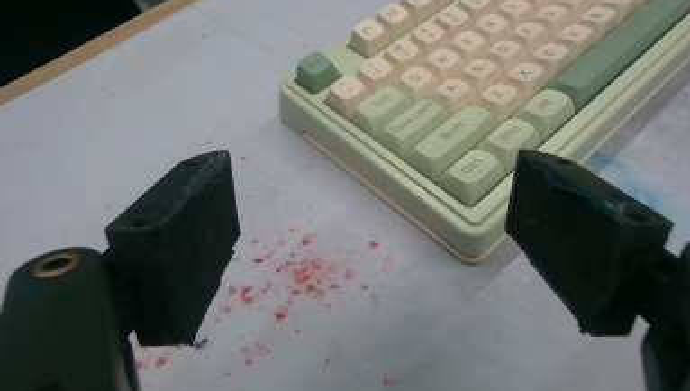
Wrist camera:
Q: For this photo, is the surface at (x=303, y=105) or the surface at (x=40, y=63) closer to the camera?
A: That would be the surface at (x=303, y=105).
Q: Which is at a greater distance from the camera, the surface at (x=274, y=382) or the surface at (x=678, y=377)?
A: The surface at (x=274, y=382).
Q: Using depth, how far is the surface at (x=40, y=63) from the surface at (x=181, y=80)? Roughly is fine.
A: Estimated: 1545 millimeters.
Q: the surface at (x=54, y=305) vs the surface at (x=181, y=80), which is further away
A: The surface at (x=181, y=80) is the farther one.
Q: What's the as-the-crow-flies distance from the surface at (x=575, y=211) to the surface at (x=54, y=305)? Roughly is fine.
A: It comes to 98 millimeters.
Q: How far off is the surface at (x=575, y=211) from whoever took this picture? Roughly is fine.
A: Around 82 millimeters.
